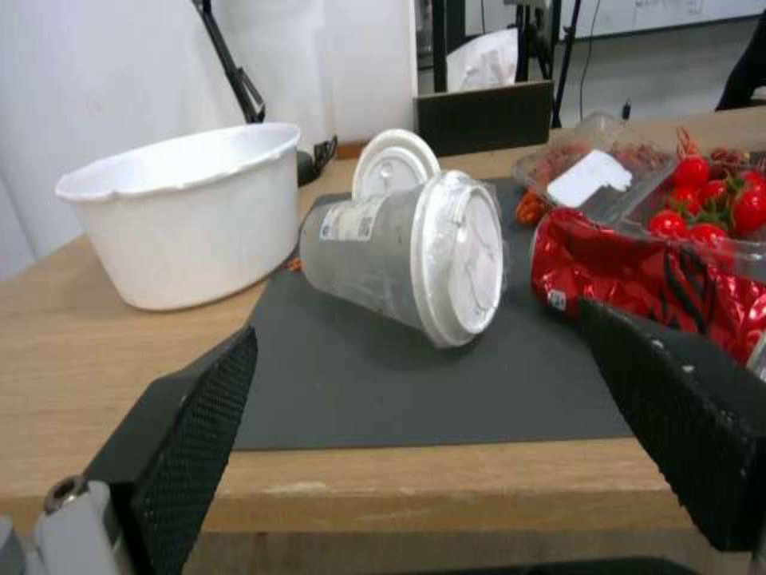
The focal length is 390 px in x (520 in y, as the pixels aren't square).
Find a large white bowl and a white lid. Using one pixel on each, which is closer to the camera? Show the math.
Large white bowl: pixel (190, 218), depth: about 31.2 cm
White lid: pixel (397, 162), depth: about 35.1 cm
Compare the depths: 31.2 < 35.1
Closer: large white bowl
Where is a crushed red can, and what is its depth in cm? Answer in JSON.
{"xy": [655, 278], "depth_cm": 21.3}
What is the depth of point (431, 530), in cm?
18.5
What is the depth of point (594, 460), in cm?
18.4
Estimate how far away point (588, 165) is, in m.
0.411
